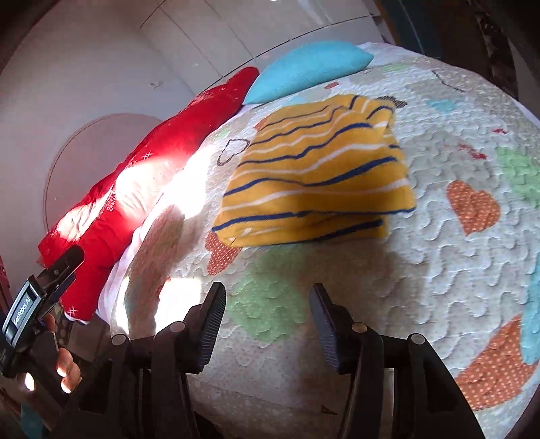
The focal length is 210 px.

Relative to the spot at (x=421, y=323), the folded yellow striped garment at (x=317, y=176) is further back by 0.075 m.
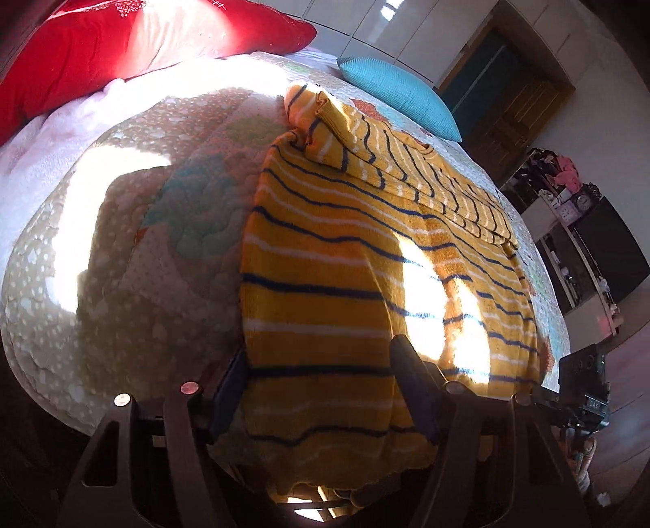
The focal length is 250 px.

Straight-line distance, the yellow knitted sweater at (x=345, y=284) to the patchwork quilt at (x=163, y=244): 0.100 m.
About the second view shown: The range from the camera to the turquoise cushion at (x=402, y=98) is 0.552 m.
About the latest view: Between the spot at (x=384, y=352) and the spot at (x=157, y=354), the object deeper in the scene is the spot at (x=384, y=352).
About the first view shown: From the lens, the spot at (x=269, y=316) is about 0.171 m away.
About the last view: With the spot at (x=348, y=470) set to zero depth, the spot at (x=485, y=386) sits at 0.036 m.
